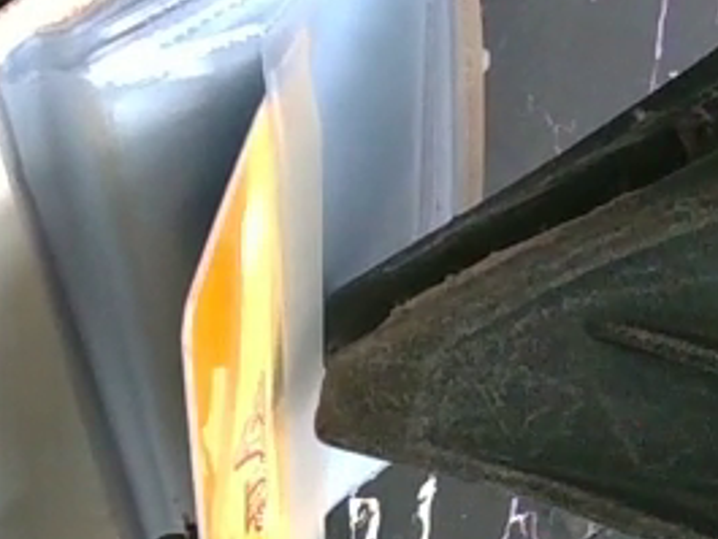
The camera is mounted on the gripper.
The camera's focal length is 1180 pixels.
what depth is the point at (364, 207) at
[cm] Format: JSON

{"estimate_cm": 17.4}

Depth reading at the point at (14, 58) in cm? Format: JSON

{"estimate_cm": 12.2}

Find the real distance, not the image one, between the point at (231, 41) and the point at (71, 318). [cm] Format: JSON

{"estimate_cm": 3.6}

